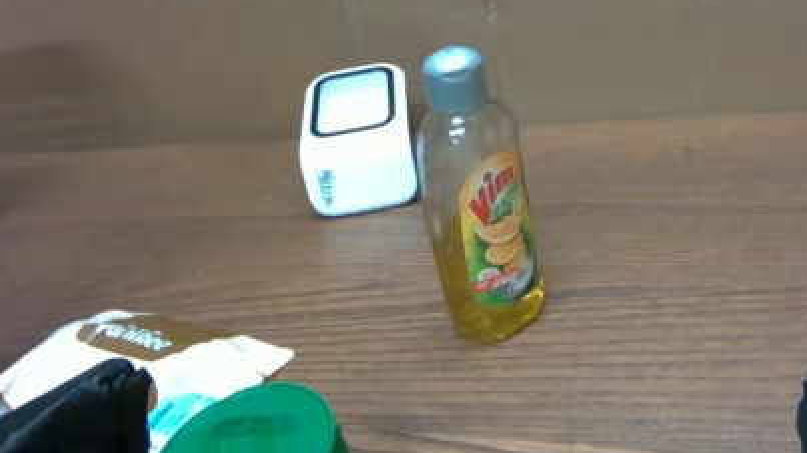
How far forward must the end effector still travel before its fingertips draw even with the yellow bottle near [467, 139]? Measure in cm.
23.2 centimetres
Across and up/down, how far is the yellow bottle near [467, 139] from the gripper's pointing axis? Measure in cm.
left 1.3 centimetres; down 5.7 centimetres
